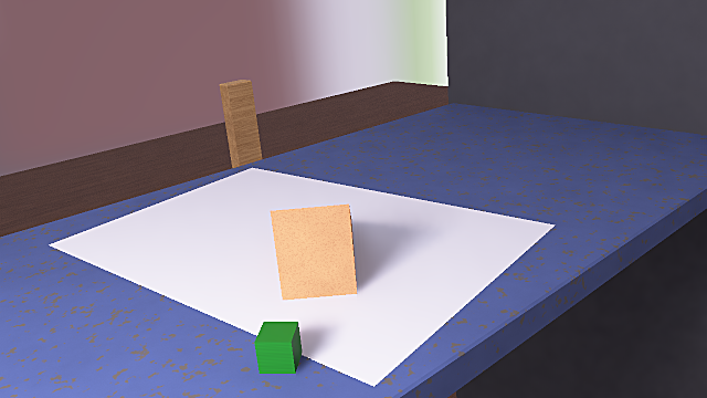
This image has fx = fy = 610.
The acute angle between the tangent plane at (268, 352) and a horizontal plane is 90°.
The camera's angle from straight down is 70°.
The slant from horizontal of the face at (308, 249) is 90°.
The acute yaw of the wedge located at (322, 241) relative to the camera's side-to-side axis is 88°.
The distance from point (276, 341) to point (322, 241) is 11 centimetres.
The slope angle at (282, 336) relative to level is 1°.
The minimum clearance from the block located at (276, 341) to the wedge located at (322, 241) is 7 centimetres.
